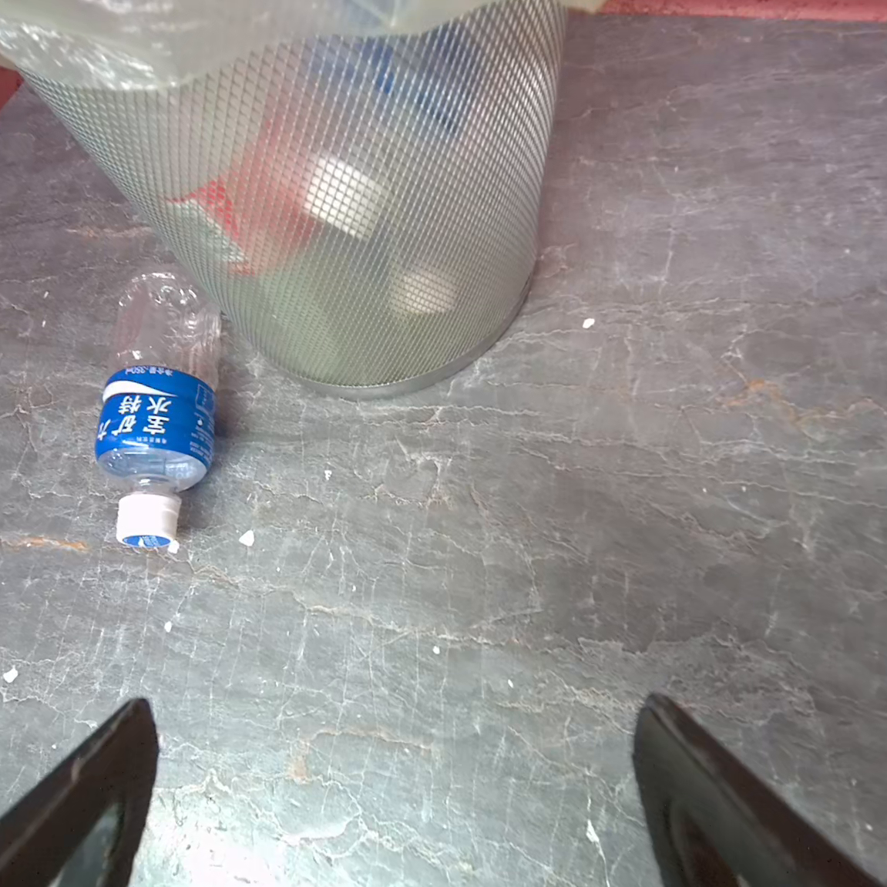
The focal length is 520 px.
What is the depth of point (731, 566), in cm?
25.4
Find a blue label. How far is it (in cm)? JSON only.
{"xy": [158, 402], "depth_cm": 29.1}
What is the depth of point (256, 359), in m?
0.364
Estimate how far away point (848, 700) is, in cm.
22.4
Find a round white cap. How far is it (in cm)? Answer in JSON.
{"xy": [147, 512], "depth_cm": 28.6}
